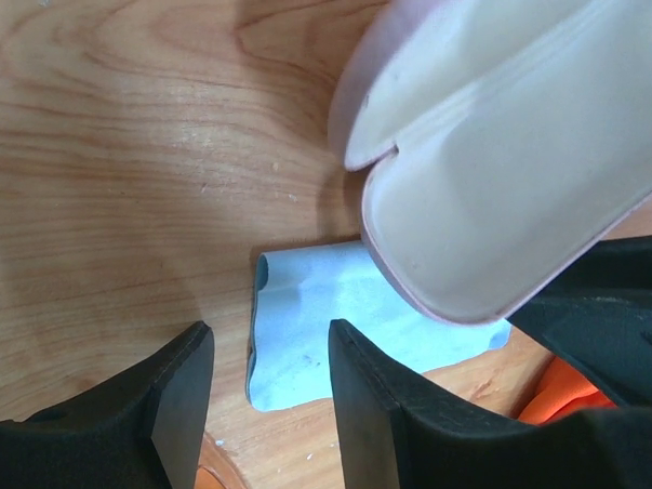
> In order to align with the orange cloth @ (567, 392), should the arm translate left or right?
right
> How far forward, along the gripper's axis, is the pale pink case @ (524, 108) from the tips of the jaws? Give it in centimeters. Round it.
6
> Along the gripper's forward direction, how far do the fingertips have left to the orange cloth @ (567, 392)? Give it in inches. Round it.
1
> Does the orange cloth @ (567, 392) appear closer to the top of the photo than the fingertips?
no
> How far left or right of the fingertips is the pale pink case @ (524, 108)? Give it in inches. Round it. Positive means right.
3
